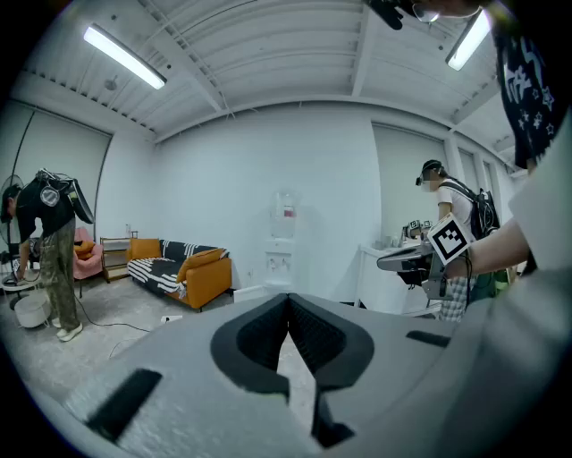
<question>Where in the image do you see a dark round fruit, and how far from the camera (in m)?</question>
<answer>I don't see a dark round fruit.</answer>
<question>what is distance between point x=171, y=241 and point x=266, y=256</question>
<answer>1.89 m</answer>
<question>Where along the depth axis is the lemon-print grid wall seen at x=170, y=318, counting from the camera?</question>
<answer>I can't spot any lemon-print grid wall.</answer>
<question>Is point x=187, y=248 less than 2.8 m out from the lens? Write 1 for yes and 0 for no.</question>
<answer>1</answer>
<question>Depth comparison between the orange sofa seen at x=192, y=278 and point x=223, y=166: which is farther?</question>
<answer>point x=223, y=166</answer>
<question>Estimate the distance between the camera and the pale wall seen at x=295, y=162.</question>
<answer>1.55 m</answer>
